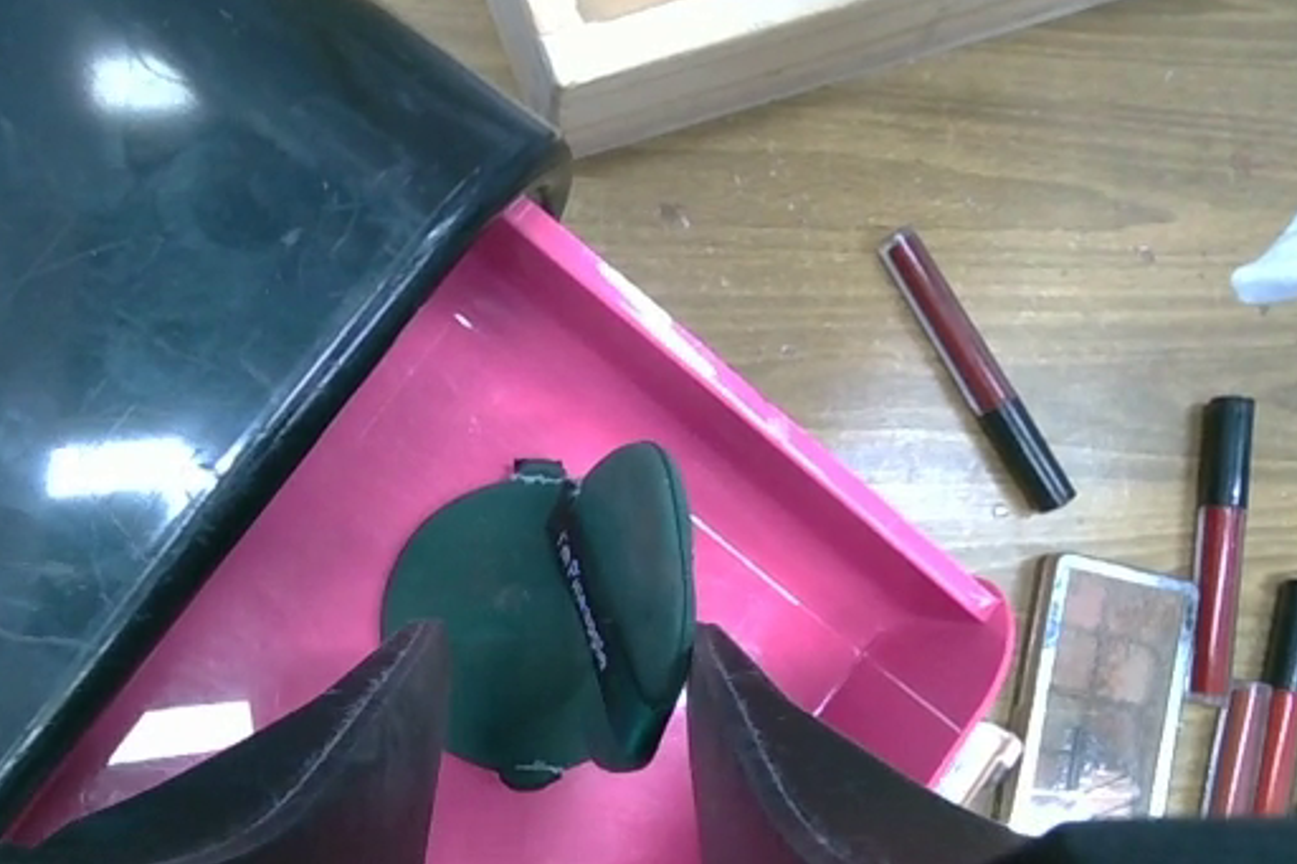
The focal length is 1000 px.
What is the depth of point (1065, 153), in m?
0.342
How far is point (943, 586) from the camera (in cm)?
17.0
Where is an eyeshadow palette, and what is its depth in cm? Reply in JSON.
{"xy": [1110, 642], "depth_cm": 31.7}
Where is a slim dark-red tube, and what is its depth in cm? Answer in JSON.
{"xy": [1290, 710], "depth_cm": 32.1}
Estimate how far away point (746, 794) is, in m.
0.086
